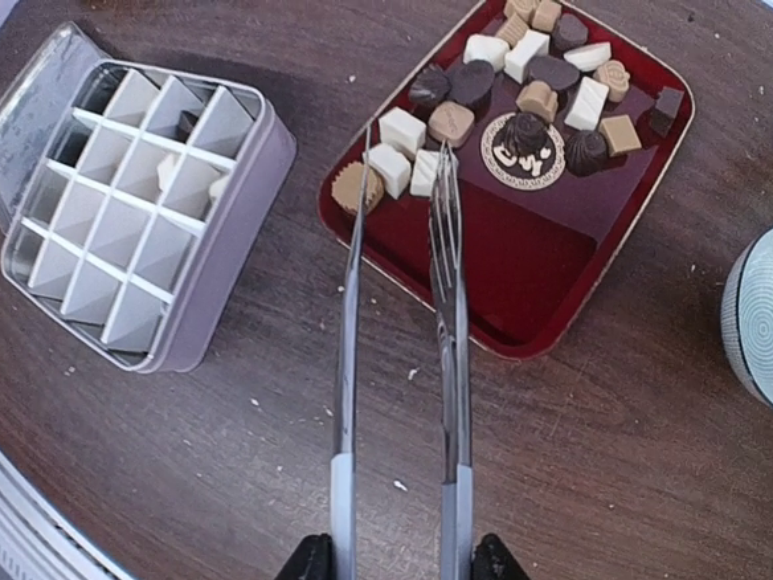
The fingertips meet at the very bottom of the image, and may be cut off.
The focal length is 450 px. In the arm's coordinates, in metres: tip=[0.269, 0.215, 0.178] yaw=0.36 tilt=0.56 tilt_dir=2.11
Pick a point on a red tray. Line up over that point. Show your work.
Red tray: pixel (542, 245)
Spot straight below the gripper: (431, 443)
Error right in the image: about 0.071 m
Error up in the image: about 0.117 m
Image right, in the arm's axes = (cos(yaw), sin(yaw)) = (cos(0.36), sin(0.36)) = (0.936, 0.352)
Image up, in the arm's axes = (-sin(yaw), cos(yaw)) = (-0.352, 0.936)
Move = error right * image right + error up * image up = 0.071 * (0.936, 0.352) + 0.117 * (-0.352, 0.936) = (0.025, 0.135) m
Target = tip + move = (0.269, 0.215) + (0.025, 0.135) = (0.294, 0.350) m
Distance to move = sqrt(0.025^2 + 0.135^2) = 0.137 m
Lined up already (within 0.02 m)? 0.137 >= 0.02, so no
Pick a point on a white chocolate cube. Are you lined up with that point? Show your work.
White chocolate cube: pixel (401, 129)
Spot straight below the gripper: (431, 443)
Error right in the image: about -0.011 m
Error up in the image: about 0.185 m
Image right, in the arm's axes = (cos(yaw), sin(yaw)) = (cos(0.36), sin(0.36)) = (0.936, 0.352)
Image up, in the arm's axes = (-sin(yaw), cos(yaw)) = (-0.352, 0.936)
Move = error right * image right + error up * image up = -0.011 * (0.936, 0.352) + 0.185 * (-0.352, 0.936) = (-0.075, 0.169) m
Target = tip + move = (0.269, 0.215) + (-0.075, 0.169) = (0.194, 0.384) m
Distance to move = sqrt((-0.075)^2 + 0.169^2) = 0.185 m
Lined up (within 0.02 m)? 0.185 >= 0.02, so no
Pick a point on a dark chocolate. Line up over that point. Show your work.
Dark chocolate: pixel (587, 148)
Spot straight below the gripper: (431, 443)
Error right in the image: about 0.103 m
Error up in the image: about 0.173 m
Image right, in the arm's axes = (cos(yaw), sin(yaw)) = (cos(0.36), sin(0.36)) = (0.936, 0.352)
Image up, in the arm's axes = (-sin(yaw), cos(yaw)) = (-0.352, 0.936)
Move = error right * image right + error up * image up = 0.103 * (0.936, 0.352) + 0.173 * (-0.352, 0.936) = (0.036, 0.198) m
Target = tip + move = (0.269, 0.215) + (0.036, 0.198) = (0.305, 0.413) m
Distance to move = sqrt(0.036^2 + 0.198^2) = 0.201 m
Lined up already (within 0.02 m)? 0.201 >= 0.02, so no
